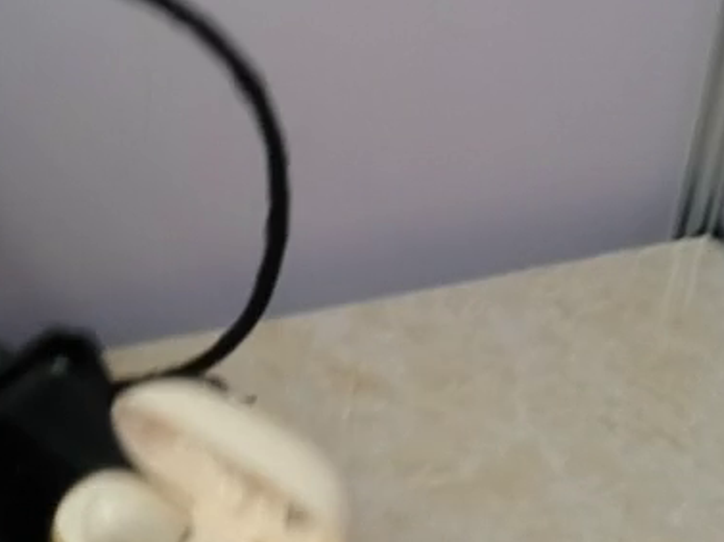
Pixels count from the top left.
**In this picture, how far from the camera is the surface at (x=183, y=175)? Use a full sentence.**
The depth of the surface at (x=183, y=175) is 71.9 cm.

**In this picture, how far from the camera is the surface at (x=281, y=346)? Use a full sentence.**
The depth of the surface at (x=281, y=346) is 72.6 cm.

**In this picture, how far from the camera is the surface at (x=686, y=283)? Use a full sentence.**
The depth of the surface at (x=686, y=283) is 82.8 cm.

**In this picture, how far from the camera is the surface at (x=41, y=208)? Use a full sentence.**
The depth of the surface at (x=41, y=208) is 68.6 cm.

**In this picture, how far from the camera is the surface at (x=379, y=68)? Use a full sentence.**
The depth of the surface at (x=379, y=68) is 73.7 cm.

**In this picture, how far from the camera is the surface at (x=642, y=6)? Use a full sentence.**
The depth of the surface at (x=642, y=6) is 80.5 cm.

